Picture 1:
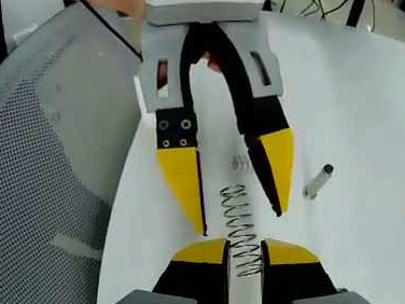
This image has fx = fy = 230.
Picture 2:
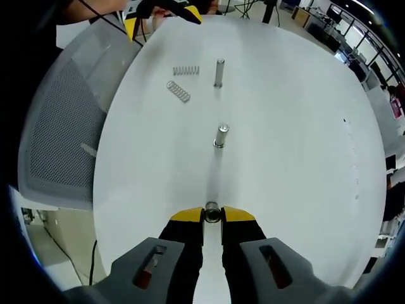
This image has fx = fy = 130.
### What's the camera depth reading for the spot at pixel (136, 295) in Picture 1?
Depth: 6.0cm.

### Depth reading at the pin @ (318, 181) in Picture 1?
Around 19.7cm.

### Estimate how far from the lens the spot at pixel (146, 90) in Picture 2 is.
21.9cm.

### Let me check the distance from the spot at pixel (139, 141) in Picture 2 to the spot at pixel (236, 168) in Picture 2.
Roughly 15.2cm.

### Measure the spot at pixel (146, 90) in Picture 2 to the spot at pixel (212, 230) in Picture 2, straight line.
They're about 26.1cm apart.

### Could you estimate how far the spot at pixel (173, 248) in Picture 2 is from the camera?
Looks like 4.9cm.

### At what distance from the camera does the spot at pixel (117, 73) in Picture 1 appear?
I'd say 29.3cm.

